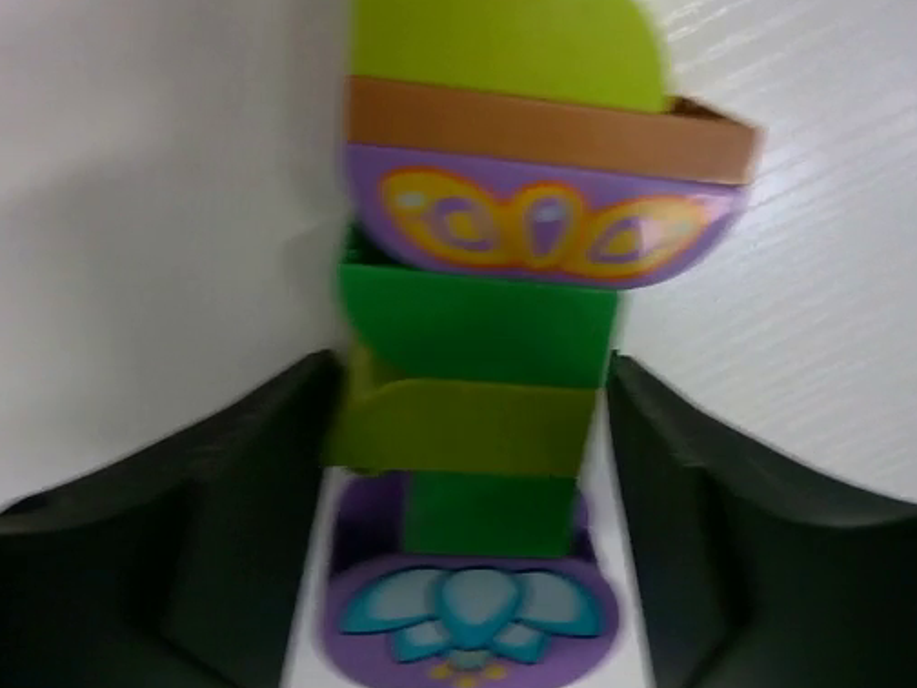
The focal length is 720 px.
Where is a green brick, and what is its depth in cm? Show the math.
Location: (490, 516)
Opposite edges: (405, 512), (571, 518)
Span in pixels = √((571 - 405)² + (518 - 512)²) = 166 px
True span ≈ 3.1 cm
Depth = focal length · true span / span in pixels = 720 · 3.1 / 166 = 13.4 cm
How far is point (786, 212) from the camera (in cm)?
14.9
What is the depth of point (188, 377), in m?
0.149
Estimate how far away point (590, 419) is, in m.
0.125
